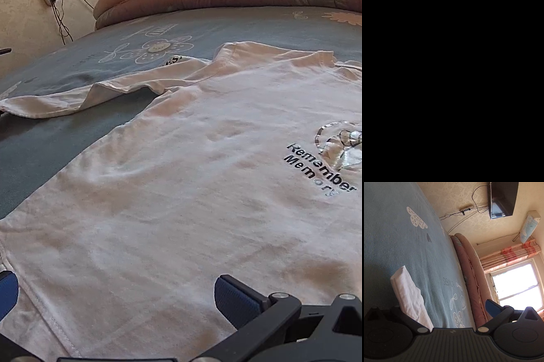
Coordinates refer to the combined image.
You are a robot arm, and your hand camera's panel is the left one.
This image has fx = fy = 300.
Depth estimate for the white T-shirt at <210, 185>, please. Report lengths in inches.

9.3 in

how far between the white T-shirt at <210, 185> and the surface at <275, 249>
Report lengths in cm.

7.8 cm

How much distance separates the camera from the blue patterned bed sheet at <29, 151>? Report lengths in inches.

14.8 in

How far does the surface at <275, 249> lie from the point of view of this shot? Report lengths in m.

0.177 m

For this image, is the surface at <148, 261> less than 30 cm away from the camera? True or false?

true

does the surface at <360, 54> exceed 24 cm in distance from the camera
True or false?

true

